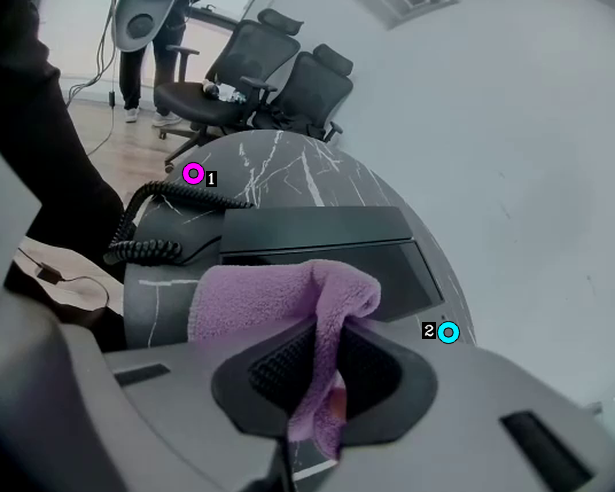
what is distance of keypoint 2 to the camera 28.8 centimetres
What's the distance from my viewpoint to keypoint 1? 17.8 centimetres
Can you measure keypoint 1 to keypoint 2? 52.5 centimetres
